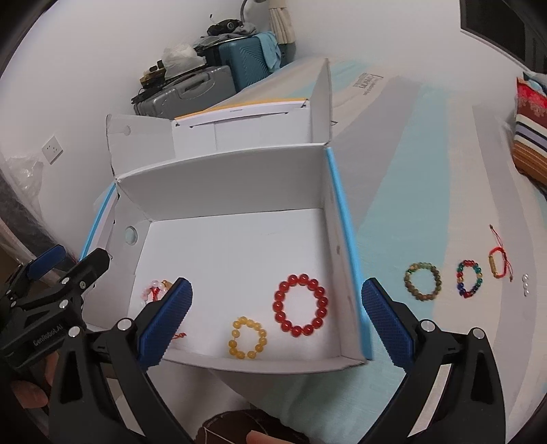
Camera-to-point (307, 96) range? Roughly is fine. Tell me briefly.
Depth: 671 millimeters.
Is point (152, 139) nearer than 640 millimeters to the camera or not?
yes
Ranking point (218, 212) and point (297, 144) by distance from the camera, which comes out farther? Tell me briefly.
Point (218, 212) is further away.
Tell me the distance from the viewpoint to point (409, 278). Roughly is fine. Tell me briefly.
Approximately 240 millimeters.
